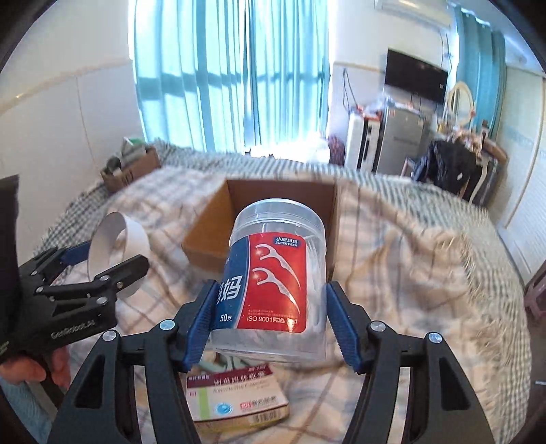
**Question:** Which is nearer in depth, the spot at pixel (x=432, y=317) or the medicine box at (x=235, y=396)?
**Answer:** the medicine box at (x=235, y=396)

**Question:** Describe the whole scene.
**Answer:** A gripper holds a clear container with a red label above a surface covered in patterned cloth, with an open brown box behind it. On the left, a hand holds a black device beside a pale roll, and a small printed box lies in front. Blue-green curtains, a dark screen and a black bag are in the background.

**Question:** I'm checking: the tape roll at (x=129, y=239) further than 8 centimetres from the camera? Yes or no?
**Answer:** yes

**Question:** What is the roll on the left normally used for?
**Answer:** Sticking or sealing things

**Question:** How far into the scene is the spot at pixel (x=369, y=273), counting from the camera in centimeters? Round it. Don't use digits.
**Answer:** thirty-four centimetres

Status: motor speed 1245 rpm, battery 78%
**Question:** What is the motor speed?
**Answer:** The motor speed is 1245 rpm.

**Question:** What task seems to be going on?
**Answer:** Moving items with handheld grippers

